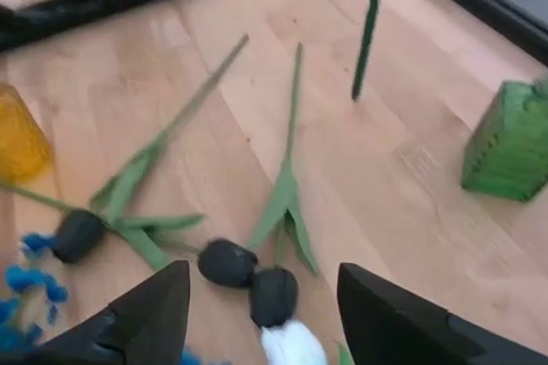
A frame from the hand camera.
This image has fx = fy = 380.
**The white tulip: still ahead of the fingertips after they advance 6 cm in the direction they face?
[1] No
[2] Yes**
2

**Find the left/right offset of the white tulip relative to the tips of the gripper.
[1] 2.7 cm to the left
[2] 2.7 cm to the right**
2

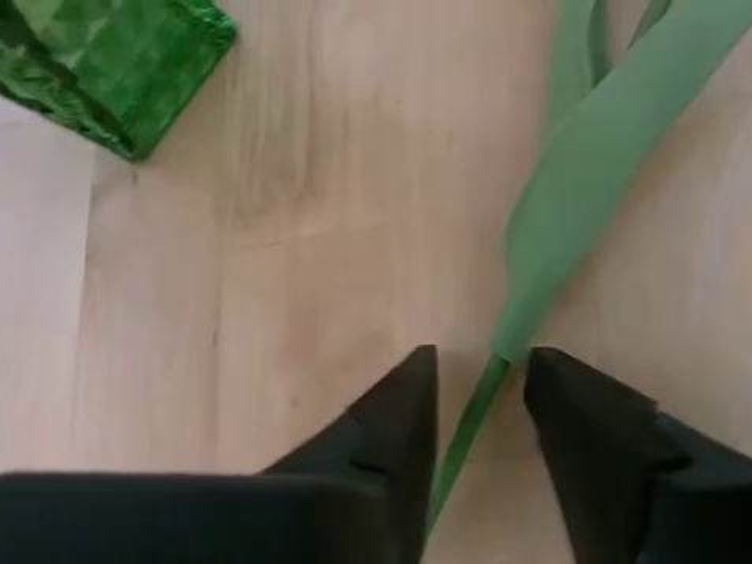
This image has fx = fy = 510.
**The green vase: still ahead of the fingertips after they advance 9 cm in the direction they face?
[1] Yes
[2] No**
2

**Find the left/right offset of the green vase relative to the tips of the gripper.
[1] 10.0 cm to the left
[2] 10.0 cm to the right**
1

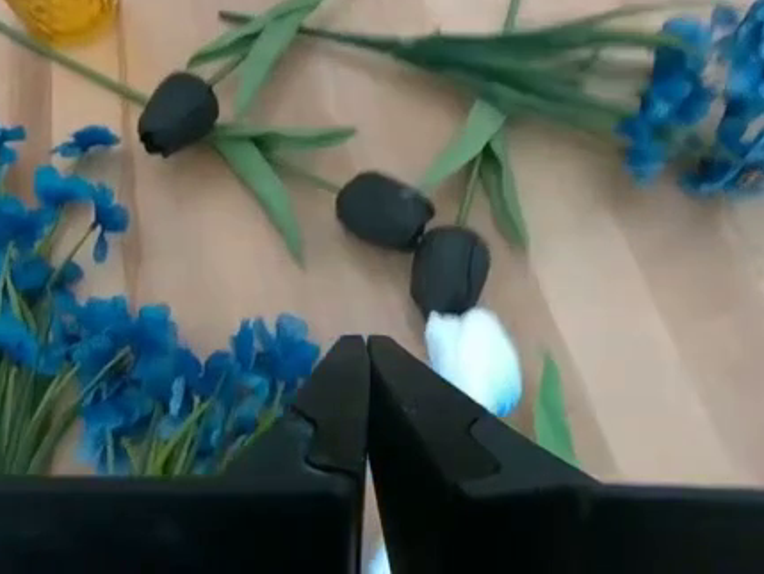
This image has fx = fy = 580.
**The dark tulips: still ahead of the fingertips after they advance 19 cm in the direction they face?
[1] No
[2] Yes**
1

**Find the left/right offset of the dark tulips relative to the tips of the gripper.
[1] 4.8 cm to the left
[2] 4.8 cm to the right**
2

